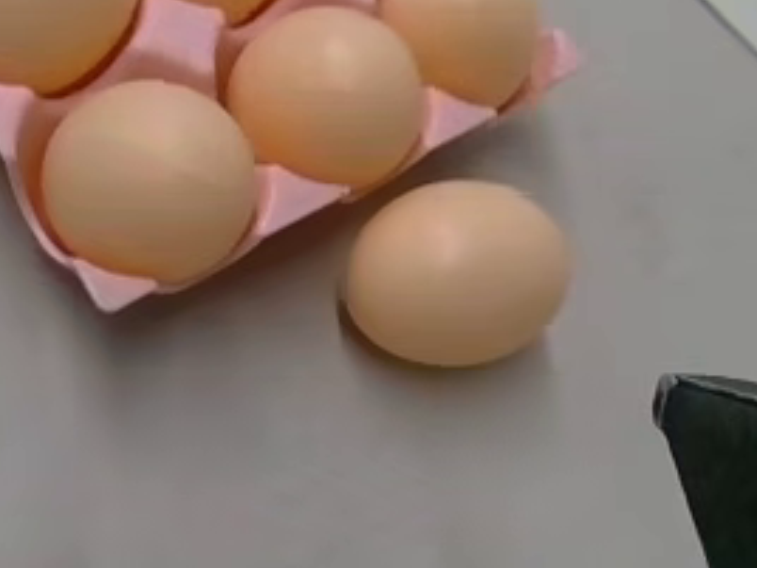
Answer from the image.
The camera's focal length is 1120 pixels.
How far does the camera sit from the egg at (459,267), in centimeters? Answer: 21.2 cm, roughly.
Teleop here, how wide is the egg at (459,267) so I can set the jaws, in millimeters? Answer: It's about 43 mm across.
